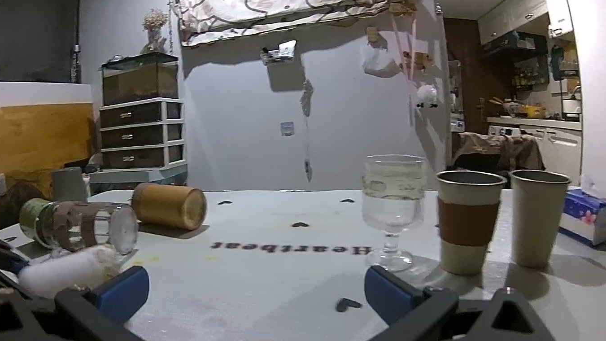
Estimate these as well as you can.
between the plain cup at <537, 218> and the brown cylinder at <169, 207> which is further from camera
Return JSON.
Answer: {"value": "brown cylinder"}
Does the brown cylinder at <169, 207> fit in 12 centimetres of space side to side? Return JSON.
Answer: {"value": true}
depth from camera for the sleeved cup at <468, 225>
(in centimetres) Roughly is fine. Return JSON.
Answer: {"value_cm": 29}
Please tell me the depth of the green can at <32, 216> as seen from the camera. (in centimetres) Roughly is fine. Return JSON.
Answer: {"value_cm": 44}
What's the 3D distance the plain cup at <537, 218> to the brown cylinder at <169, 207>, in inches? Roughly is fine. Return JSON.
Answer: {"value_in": 20}
